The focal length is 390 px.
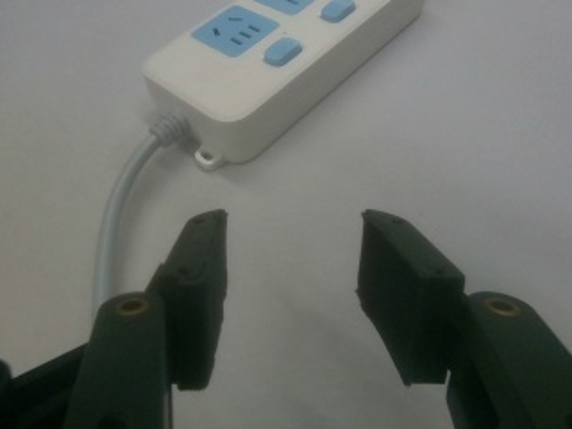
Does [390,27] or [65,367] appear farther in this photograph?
[390,27]

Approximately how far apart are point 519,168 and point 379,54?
0.322ft

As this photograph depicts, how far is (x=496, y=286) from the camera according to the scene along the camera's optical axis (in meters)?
0.149

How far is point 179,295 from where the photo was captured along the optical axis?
6.8cm

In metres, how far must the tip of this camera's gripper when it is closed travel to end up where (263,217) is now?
0.058

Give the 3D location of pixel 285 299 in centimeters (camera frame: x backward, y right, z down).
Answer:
(-14.9, -0.1, 3.3)

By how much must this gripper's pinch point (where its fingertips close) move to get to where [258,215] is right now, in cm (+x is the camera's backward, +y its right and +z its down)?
(-5.8, -1.4, -0.6)

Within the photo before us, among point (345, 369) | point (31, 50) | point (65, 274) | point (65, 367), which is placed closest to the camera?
point (65, 367)

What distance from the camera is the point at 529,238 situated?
159 mm

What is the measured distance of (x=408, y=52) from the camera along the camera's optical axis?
8.85 inches

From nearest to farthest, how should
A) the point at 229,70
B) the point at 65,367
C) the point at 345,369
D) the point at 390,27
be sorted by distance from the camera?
the point at 65,367 < the point at 345,369 < the point at 229,70 < the point at 390,27

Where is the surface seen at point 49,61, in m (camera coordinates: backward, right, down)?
(-0.241, -0.154, -0.099)

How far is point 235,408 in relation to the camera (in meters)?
0.130

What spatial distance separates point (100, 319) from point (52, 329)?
10.7cm

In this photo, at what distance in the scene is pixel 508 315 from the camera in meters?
0.067

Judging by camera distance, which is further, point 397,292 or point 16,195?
point 16,195

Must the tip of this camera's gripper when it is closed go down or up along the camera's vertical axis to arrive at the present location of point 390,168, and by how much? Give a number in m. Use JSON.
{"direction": "up", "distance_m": 0.027}

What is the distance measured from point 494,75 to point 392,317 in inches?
7.16

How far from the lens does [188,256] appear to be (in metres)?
0.076

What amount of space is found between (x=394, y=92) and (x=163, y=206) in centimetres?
13.2

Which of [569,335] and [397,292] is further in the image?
[569,335]

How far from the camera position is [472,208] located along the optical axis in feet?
0.550

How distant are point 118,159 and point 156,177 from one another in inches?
1.01

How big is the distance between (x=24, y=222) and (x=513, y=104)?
0.800ft

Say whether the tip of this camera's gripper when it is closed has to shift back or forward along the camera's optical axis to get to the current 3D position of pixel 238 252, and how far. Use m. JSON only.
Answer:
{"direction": "forward", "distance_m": 0.048}

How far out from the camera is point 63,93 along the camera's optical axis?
0.732 ft

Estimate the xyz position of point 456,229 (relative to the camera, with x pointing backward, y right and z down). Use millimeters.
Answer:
(-163, 69, 6)
